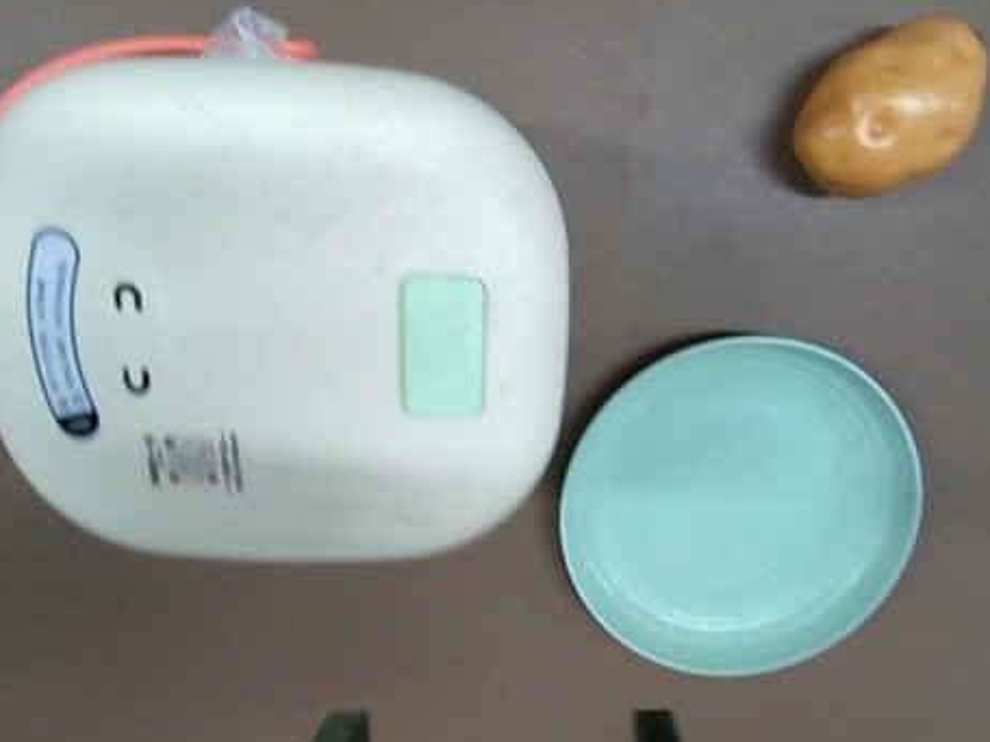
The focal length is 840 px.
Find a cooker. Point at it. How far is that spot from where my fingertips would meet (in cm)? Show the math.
Where the fingertips would meet: pixel (508, 729), depth ≈ 15.5 cm
Cooker: pixel (272, 311), depth ≈ 25.0 cm
Forward = object depth - fingertip depth = 25.0 - 15.5 = 9.5 cm
Right of the fingertips ≈ -7.7 cm
Down from the fingertips ≈ -9.3 cm
Total distance = sqrt(forward^2 + right^2 + down^2) = sqrt(9.5^2 + (-7.7)^2 + (-9.3)^2) = 15.4 cm
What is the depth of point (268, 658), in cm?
49.4
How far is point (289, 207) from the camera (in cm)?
24.2
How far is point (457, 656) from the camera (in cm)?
49.9
